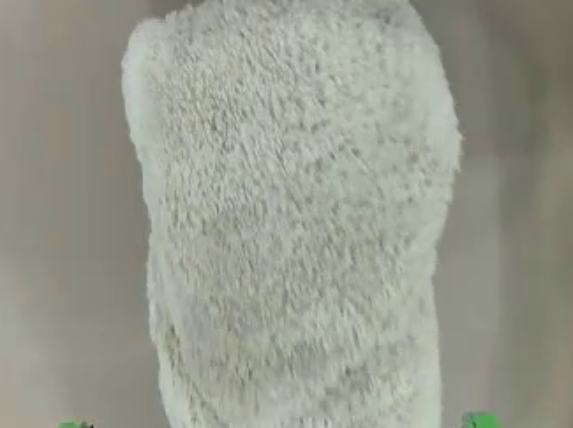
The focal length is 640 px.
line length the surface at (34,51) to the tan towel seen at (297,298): 13.4 cm
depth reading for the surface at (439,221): 16.0 cm
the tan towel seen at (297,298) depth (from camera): 15.2 cm
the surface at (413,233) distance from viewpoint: 15.5 cm
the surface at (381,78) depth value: 14.8 cm
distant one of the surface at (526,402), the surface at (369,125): the surface at (526,402)
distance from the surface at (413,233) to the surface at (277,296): 3.7 cm
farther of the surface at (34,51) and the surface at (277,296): the surface at (34,51)
